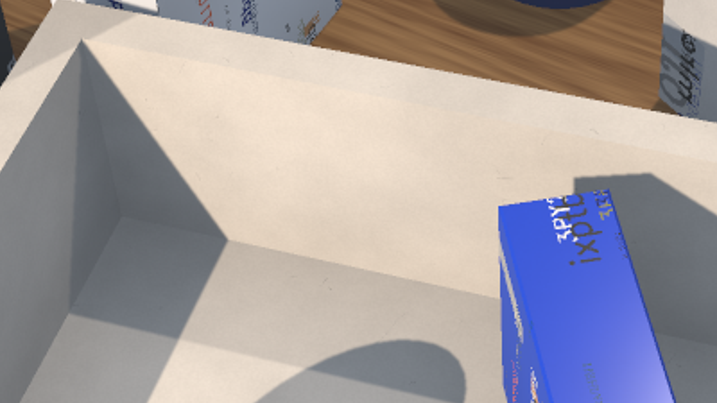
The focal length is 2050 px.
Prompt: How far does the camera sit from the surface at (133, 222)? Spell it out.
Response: twenty-four inches

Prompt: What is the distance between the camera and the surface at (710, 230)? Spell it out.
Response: twenty-one inches

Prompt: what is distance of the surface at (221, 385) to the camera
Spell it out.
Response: twenty-two inches

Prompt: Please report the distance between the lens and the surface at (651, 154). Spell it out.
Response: twenty inches

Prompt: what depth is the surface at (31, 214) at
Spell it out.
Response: twenty-one inches

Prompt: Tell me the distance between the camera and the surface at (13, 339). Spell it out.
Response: twenty-one inches

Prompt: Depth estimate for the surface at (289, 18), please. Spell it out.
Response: twenty-five inches

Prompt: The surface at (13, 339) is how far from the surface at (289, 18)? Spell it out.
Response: six inches

